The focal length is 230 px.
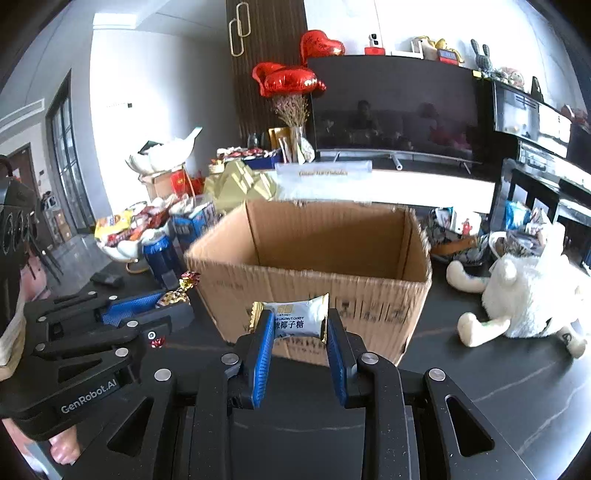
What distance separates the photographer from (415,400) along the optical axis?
6.2 cm

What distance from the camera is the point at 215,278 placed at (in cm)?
21.3

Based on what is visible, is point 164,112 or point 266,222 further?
point 164,112

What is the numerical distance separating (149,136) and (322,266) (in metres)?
2.578

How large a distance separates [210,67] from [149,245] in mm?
3550

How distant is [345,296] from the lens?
0.568 ft

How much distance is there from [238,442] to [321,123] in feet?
5.441

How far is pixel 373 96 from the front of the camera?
1.181 m

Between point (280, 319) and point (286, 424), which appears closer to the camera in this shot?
point (280, 319)

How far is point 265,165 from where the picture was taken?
4.564 feet

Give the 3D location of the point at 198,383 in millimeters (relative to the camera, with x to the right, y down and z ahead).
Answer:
(-33, 43, 62)

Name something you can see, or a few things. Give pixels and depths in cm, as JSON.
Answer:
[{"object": "crinkly white candy packet", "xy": [292, 319], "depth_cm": 11.3}]

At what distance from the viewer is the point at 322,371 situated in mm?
248

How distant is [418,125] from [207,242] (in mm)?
1571

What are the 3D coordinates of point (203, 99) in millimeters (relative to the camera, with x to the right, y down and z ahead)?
(-1340, -2162, 2449)

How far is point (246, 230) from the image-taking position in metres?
0.335

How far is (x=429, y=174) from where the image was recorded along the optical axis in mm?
1105

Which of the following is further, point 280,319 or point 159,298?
point 159,298
